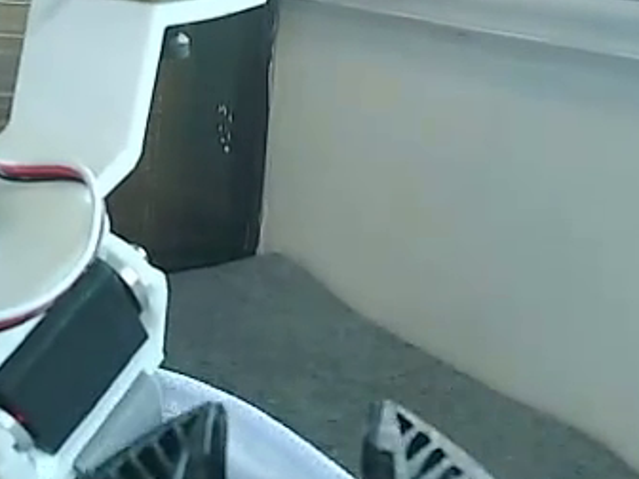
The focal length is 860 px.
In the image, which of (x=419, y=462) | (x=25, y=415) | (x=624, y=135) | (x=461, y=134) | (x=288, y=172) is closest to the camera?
(x=419, y=462)

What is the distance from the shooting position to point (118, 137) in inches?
6.41

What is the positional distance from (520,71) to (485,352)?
0.648ft

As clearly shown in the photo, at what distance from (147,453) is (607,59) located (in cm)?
45.2

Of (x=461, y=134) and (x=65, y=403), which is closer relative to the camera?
(x=65, y=403)

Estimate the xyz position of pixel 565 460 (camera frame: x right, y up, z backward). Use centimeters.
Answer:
(15.2, -13.7, -53.2)

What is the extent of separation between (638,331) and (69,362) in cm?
43.8

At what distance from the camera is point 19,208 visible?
155 mm

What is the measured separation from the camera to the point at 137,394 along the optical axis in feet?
0.563

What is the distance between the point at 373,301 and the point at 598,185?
0.228 meters

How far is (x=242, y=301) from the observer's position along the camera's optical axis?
0.712 m

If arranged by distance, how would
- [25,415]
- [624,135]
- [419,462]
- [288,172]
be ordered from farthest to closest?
[288,172], [624,135], [25,415], [419,462]

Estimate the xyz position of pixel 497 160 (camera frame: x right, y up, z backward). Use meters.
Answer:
(0.119, 0.053, -0.579)

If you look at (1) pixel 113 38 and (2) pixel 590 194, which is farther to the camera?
(2) pixel 590 194

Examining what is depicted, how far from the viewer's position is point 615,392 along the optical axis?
538mm

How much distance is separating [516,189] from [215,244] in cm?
32.1

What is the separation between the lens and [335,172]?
70.9cm

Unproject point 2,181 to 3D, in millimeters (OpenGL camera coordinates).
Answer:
(-59, 11, -160)

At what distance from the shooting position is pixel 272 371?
60.4cm

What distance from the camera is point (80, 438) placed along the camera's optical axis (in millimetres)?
159

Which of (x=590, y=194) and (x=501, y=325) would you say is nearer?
(x=590, y=194)

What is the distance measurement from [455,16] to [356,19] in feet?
0.390

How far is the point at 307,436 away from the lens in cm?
52.9
